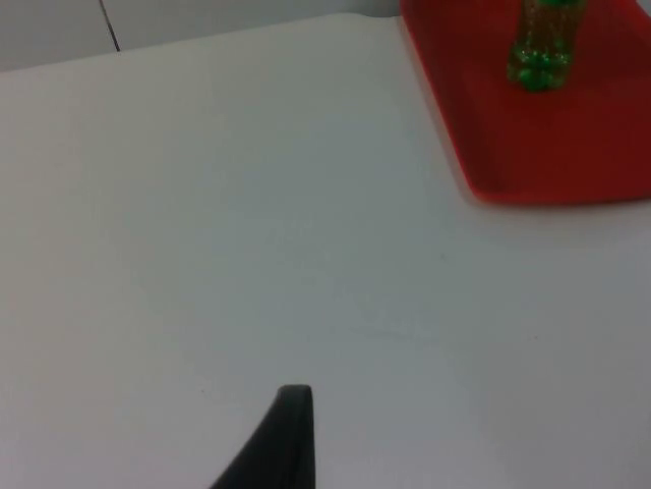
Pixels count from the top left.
Guess how far the tray at (570, 153) is from the lens. Answer in centimeters. 56.1 centimeters
camera to the surface at (328, 318) distance pls
Answer in centimeters. 46.4 centimeters
distance from camera to the surface at (81, 174) (centimeters)? 57.6 centimeters
Of the surface at (319, 438) and the surface at (571, 178), which sits deeper in the scene? The surface at (571, 178)
I want to know how far the surface at (319, 438) is from the tray at (570, 153). Answer in centimeters. 34.2 centimeters
Need depth of the surface at (490, 69) from the camera. Answer in centimeters. 64.6 centimeters
